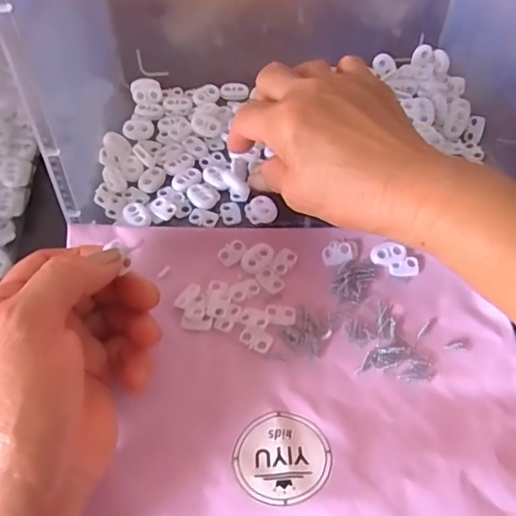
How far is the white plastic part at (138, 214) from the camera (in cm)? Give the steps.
Edges: (122, 215), (151, 215)
True span ≈ 1.8 cm
Span in pixels = 151 - 122 = 29 px
Focal length ≈ 530 px
Distance = focal length × true span / span in pixels = 530 × 1.8 / 29 = 32.9 cm
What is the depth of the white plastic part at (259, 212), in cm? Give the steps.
Edges: (244, 210), (277, 210)
True span ≈ 2.2 cm
Span in pixels = 277 - 244 = 33 px
Distance = focal length × true span / span in pixels = 530 × 2.2 / 33 = 35.3 cm
